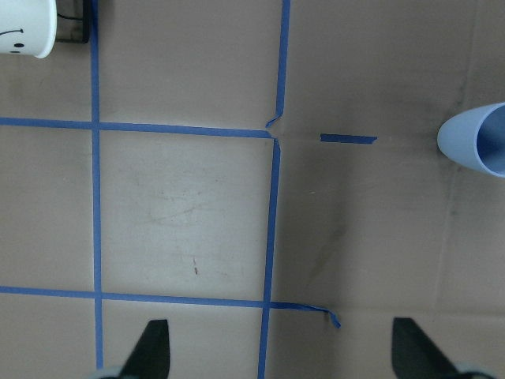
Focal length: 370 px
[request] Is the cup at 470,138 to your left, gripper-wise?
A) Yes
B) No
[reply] B)
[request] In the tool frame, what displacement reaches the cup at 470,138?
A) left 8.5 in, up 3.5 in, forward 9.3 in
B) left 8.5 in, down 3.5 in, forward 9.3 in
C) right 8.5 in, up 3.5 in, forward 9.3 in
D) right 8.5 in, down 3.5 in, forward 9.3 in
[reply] C)
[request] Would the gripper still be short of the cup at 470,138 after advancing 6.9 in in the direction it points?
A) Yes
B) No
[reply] A)
